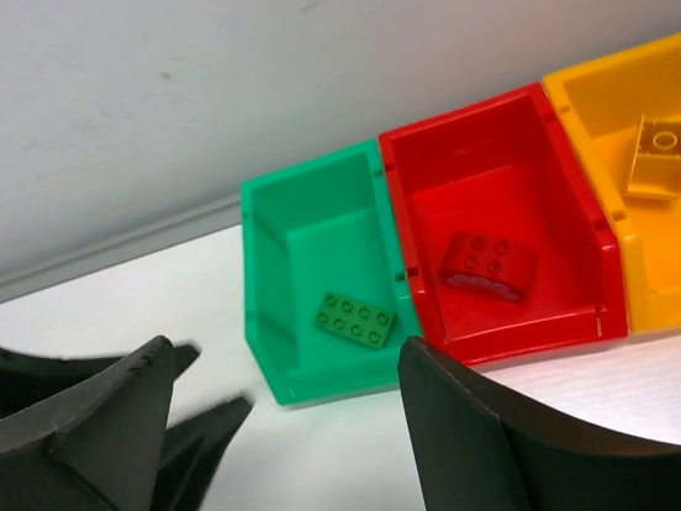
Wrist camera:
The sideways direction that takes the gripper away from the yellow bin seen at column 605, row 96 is left.
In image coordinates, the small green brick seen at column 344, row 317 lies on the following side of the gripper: right.
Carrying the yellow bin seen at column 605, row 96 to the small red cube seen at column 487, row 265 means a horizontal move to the left in the frame.
